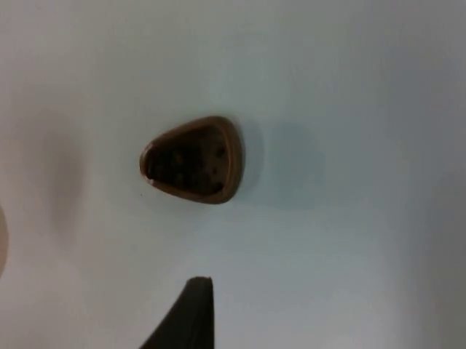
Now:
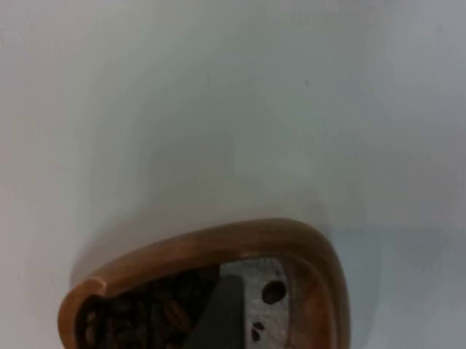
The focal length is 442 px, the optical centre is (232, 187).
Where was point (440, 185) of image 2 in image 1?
[283, 102]
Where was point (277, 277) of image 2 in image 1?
[220, 145]
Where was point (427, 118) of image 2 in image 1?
[275, 76]
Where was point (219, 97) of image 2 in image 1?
[196, 80]
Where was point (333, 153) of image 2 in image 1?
[240, 95]
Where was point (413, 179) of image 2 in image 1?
[272, 101]
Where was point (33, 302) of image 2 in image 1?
[133, 167]
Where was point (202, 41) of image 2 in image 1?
[190, 60]
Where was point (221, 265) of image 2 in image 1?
[197, 141]
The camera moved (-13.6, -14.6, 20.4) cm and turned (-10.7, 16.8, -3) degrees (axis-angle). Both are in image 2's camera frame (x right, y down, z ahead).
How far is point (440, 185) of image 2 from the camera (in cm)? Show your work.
Same point in image 1: (283, 102)
Lens distortion: small
Without the rotation = (283, 102) rotated by (10.7, -16.8, 3) degrees = (158, 10)
Parallax in x = 158 - 440 = -282 px
Pixels from centre = 158 - 232 = -74 px
Depth = (focal length × move right - pixels from centre × move ahead) / parallax = (442 × (-13.6) - (-74) × 20.4) / (-282) = (-6011.2 - (-1509.6)) / (-282) = -4501.6 / (-282) = 16.0 cm
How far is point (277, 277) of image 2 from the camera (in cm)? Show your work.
Same point in image 1: (220, 145)
Lens distortion: small
Without the rotation = (220, 145) rotated by (10.7, -16.8, 3) degrees = (87, 50)
Parallax in y = 50 - 277 = -227 px
Pixels from centre = 50 - 187 = -137 px
Depth = (focal length × move down - pixels from centre × move ahead) / parallax = (442 × (-14.6) - (-137) × 20.4) / (-227) = (-6453.2 - (-2794.8)) / (-227) = -3658.4 / (-227) = 16.1 cm
